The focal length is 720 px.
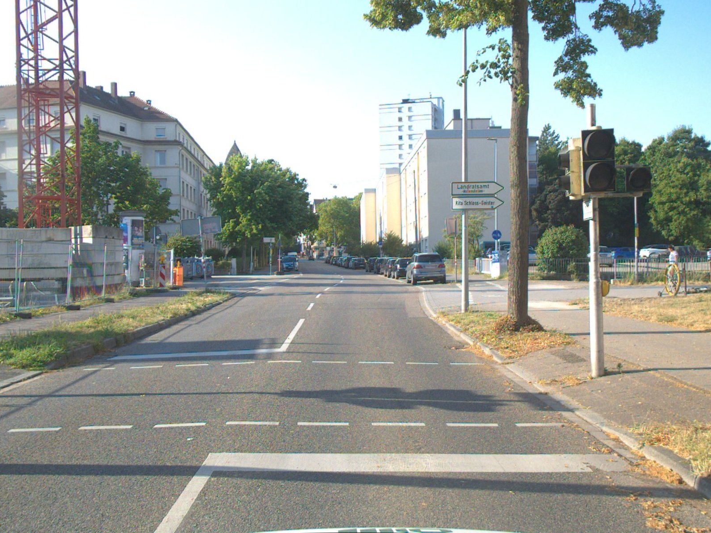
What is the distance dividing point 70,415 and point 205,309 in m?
15.5

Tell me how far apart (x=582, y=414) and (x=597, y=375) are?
1.85 metres

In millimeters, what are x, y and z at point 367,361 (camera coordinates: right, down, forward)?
(176, 1371, 10883)

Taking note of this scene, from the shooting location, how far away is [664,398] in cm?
747

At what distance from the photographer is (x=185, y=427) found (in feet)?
22.1

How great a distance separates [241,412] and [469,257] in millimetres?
47798

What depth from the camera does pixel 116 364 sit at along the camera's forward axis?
11231 millimetres

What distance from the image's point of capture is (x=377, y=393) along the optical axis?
8.29 meters

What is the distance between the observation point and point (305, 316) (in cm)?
1844

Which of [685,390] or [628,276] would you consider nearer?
[685,390]

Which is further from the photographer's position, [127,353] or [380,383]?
[127,353]

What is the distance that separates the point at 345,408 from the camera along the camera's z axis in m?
7.45

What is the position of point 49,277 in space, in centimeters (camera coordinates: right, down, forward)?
(-1423, 50, 3343)

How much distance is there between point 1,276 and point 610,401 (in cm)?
2833

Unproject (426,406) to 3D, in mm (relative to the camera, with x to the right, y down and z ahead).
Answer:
(760, 1429, 7707)

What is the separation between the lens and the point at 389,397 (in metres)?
8.13

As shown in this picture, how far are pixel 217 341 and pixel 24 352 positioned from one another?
11.7 feet

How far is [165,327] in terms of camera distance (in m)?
17.7

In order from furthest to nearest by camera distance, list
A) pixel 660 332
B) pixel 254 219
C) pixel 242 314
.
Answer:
1. pixel 254 219
2. pixel 242 314
3. pixel 660 332

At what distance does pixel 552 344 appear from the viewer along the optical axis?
11587 mm

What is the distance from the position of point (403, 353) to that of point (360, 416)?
16.0 feet

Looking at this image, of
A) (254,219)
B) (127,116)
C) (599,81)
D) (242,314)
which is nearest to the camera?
(599,81)
